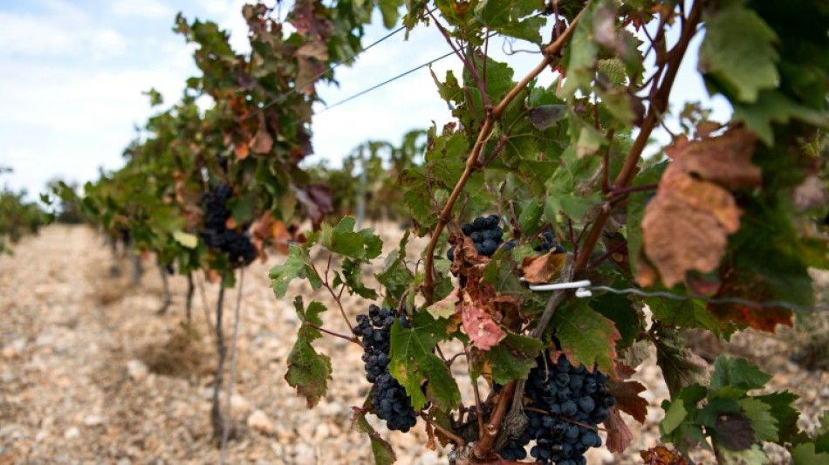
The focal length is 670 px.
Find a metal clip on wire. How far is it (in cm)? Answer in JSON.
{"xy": [565, 285], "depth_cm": 69.8}
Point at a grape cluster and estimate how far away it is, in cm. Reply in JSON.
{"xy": [379, 371], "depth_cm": 84.0}
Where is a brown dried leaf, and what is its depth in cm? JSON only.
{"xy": [681, 239], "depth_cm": 53.1}
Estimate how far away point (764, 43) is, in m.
0.489
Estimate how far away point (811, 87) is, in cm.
51.7
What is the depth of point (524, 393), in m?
0.794
